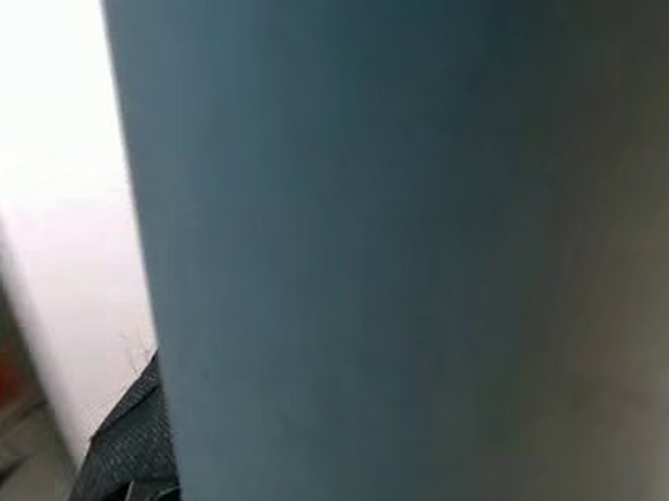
Looking through the camera, the point at [115, 482] is about sixty-nine millimetres away.
Going straight from the point at [408, 42] to the point at [516, 442] covers thirty-five millimetres.
The straight-line distance between the point at [115, 482] and the point at [373, 438] is thirty millimetres.
